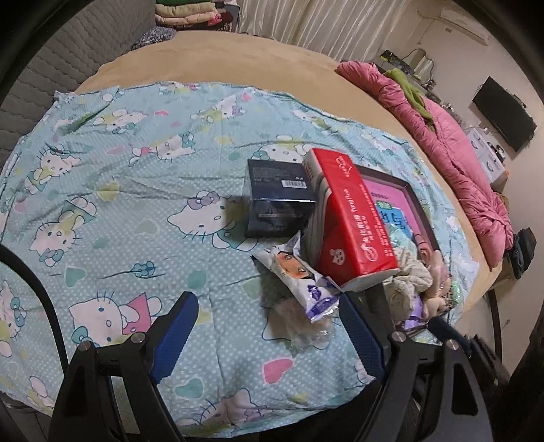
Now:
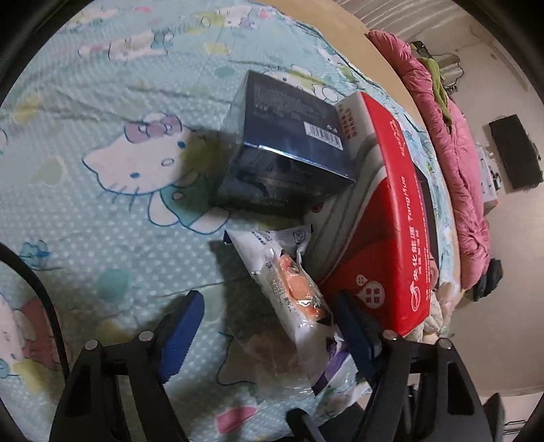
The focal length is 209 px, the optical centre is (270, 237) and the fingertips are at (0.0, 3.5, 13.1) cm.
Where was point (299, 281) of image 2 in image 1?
[291, 262]
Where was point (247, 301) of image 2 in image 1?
[275, 285]
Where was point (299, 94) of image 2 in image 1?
[278, 164]
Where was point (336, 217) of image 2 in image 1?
[314, 225]
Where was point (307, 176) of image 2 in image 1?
[290, 207]
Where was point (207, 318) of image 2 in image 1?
[252, 297]
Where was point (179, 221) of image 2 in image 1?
[230, 246]
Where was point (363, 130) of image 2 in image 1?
[316, 172]
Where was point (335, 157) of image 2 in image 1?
[302, 193]
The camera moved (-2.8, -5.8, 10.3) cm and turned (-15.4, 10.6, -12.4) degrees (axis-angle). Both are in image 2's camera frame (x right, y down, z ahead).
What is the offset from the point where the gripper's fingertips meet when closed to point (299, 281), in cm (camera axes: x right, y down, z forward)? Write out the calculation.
Match in image 1: (291, 262)
Lens distortion: small
With the camera's turn undone = (291, 262) rotated by (15.4, -10.6, 12.4) degrees = (253, 205)
Parallax in y = 205 - 281 = -76 px
Pixels from centre = 205 - 237 = -32 px
Depth = (focal length × move down - pixels from centre × move ahead) / parallax = (209 × (-5.8) - (-32) × 10.3) / (-76) = (-1212.2 - (-329.6)) / (-76) = -882.6 / (-76) = 11.6 cm
Right of the camera = (x - centre x) × depth / focal length = (299 - 270) × 11.6 / 209 = 1.6 cm
Down from the camera = (y - centre y) × depth / focal length = (281 - 237) × 11.6 / 209 = 2.4 cm
From the fingertips = (right, down, depth) - fingertips = (1.6, 2.4, 11.6) - (0.0, 3.5, 13.1) = (1.6, -1.1, -1.5) cm
Would the fingertips close on that exact spot? maybe
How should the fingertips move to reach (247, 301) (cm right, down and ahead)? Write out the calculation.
Match in image 1: (275, 285)
Lens distortion: small
With the camera's turn undone = (275, 285) rotated by (15.4, -10.6, 12.4) degrees = (232, 224)
Parallax in y = 224 - 301 = -77 px
Pixels from centre = 224 - 237 = -13 px
Depth = (focal length × move down - pixels from centre × move ahead) / parallax = (209 × (-5.8) - (-13) × 10.3) / (-77) = (-1212.2 - (-133.9)) / (-77) = -1078.3 / (-77) = 14.0 cm
Right of the camera = (x - centre x) × depth / focal length = (247 - 270) × 14.0 / 209 = -1.5 cm
Down from the camera = (y - centre y) × depth / focal length = (301 - 237) × 14.0 / 209 = 4.3 cm
From the fingertips = (right, down, depth) - fingertips = (-1.5, 4.3, 14.0) - (0.0, 3.5, 13.1) = (-1.5, 0.8, 0.9) cm
Would the fingertips close on that exact spot? maybe
